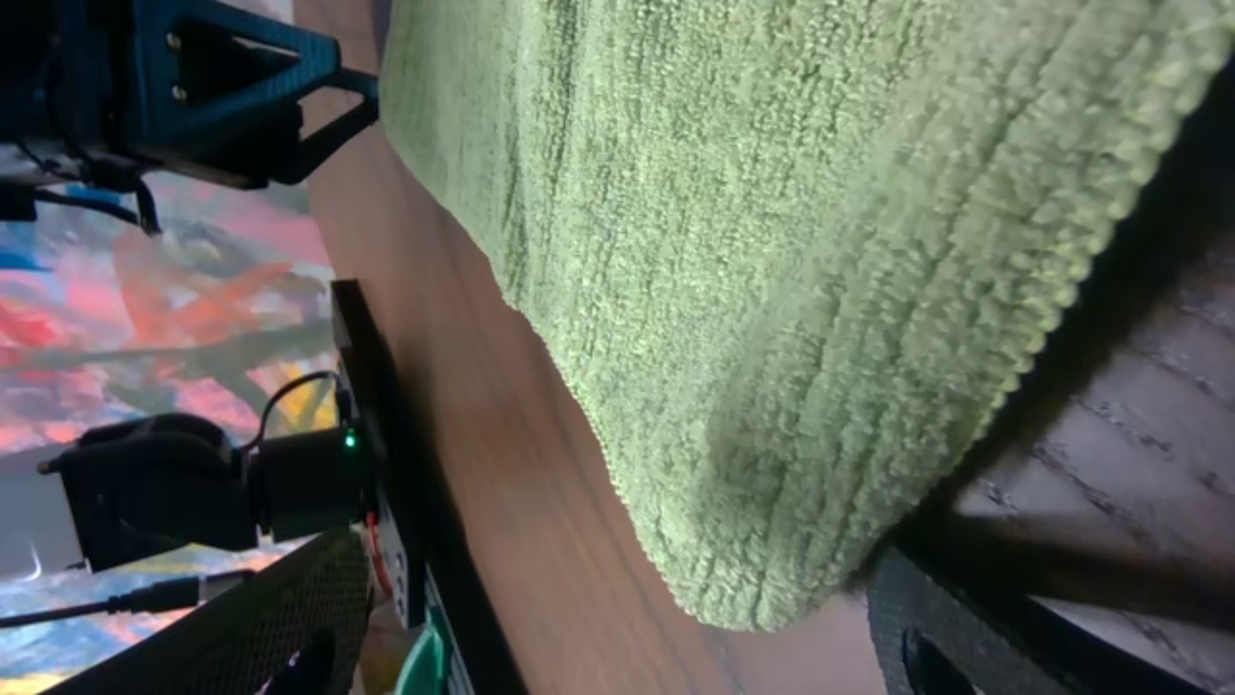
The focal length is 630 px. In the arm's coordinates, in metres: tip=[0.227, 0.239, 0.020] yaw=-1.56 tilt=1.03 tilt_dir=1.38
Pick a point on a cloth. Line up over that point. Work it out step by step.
Cloth: at (774, 230)
Spot straight below the gripper: (683, 547)
Offset right in the image: about -0.005 m, ignoring height (the point only appears right of the landing spot because of the viewpoint)
Offset up in the image: about 0.050 m
Image right, in the arm's axes = (cos(yaw), sin(yaw)) = (cos(-1.56), sin(-1.56)) = (0.011, -1.000)
Image up, in the arm's axes = (-sin(yaw), cos(yaw)) = (1.000, 0.011)
Move = offset right * image right + offset up * image up = -0.005 * (0.011, -1.000) + 0.050 * (1.000, 0.011) = (0.050, 0.006) m
Goal = tip + move = (0.227, 0.239) + (0.050, 0.006) = (0.277, 0.245) m
Length of the move = sqrt(0.050^2 + 0.006^2) = 0.050 m
Lined up to begin with (within 0.02 m)? 0.050 >= 0.02, so no
